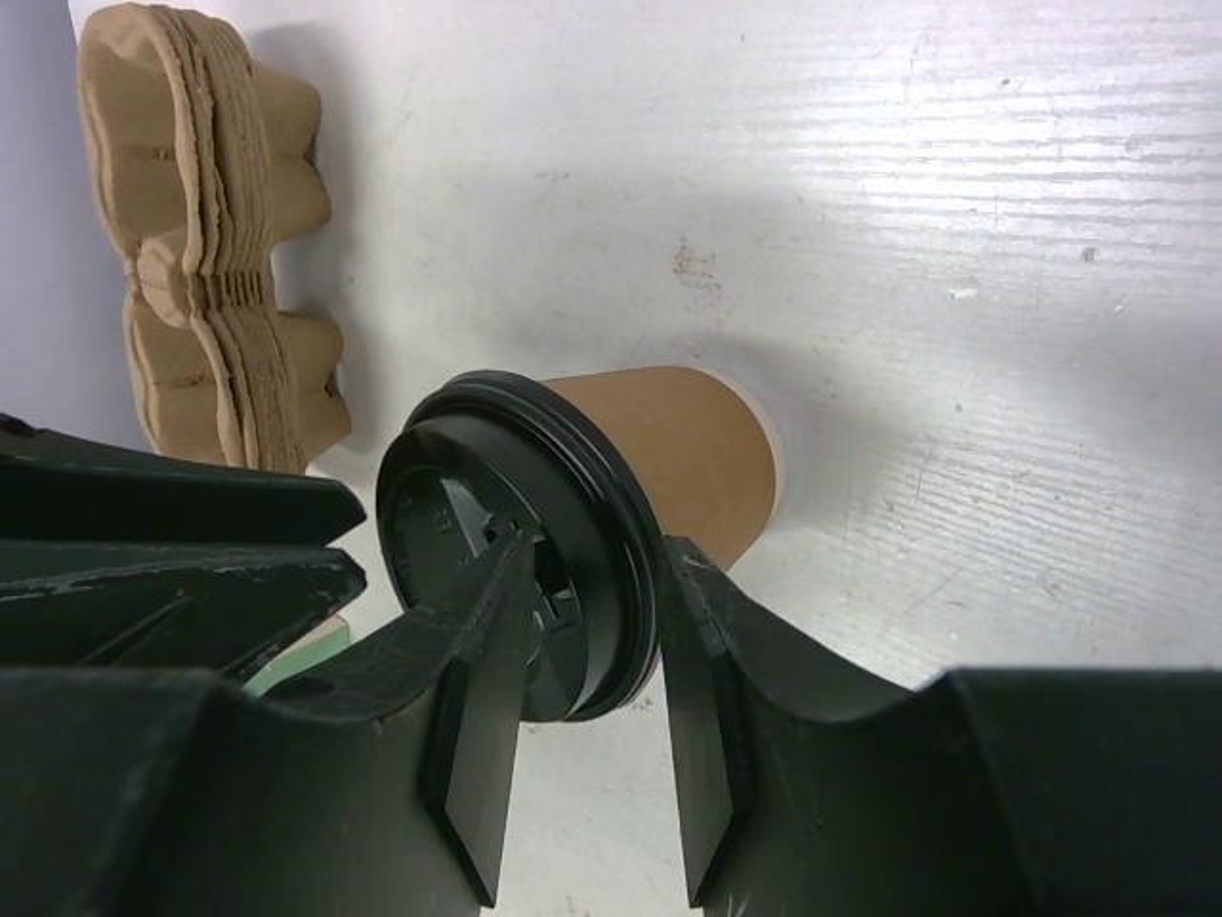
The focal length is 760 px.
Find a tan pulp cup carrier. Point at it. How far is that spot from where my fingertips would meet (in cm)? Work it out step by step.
Where the fingertips would meet: pixel (592, 550), depth ≈ 14.9 cm
Tan pulp cup carrier: pixel (201, 132), depth ≈ 27.8 cm
Forward = object depth - fingertip depth = 27.8 - 14.9 = 12.9 cm
Right of the fingertips ≈ -14.9 cm
Down from the fingertips ≈ -14.0 cm
Total distance = √(forward² + right² + down²) = √(12.9² + (-14.9)² + (-14.0)²) = 24.2 cm
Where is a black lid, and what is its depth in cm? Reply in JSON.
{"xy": [493, 447], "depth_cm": 16.2}
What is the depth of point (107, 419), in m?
0.602
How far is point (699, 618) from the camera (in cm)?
9.9
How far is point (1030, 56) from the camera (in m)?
0.166
